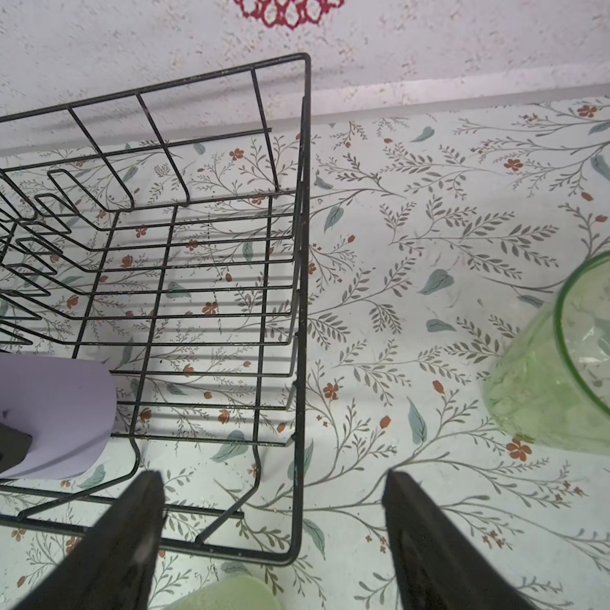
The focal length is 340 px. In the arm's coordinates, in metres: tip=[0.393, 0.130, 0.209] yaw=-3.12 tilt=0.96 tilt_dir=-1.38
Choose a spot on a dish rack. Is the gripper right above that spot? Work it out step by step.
Dish rack: pixel (154, 278)
Where the gripper would land: (331, 484)
Error right in the picture ≈ -0.178 m
Error up in the picture ≈ 0.192 m
Picture right, in the arm's axes = (cos(yaw), sin(yaw)) = (cos(-3.12), sin(-3.12)) = (-1.000, -0.022)
Picture up, in the arm's axes = (-sin(yaw), cos(yaw)) = (0.022, -1.000)
Move = error right × picture right + error up × picture up = -0.178 × (-1.000, -0.022) + 0.192 × (0.022, -1.000) = (0.182, -0.188) m
Goal = tip + move = (0.393, 0.130) + (0.182, -0.188) = (0.575, -0.058) m
Length of the move = √(0.182² + (-0.188)²) = 0.262 m
Lined up (within 0.02 m)? 0.262 ≥ 0.02, so no
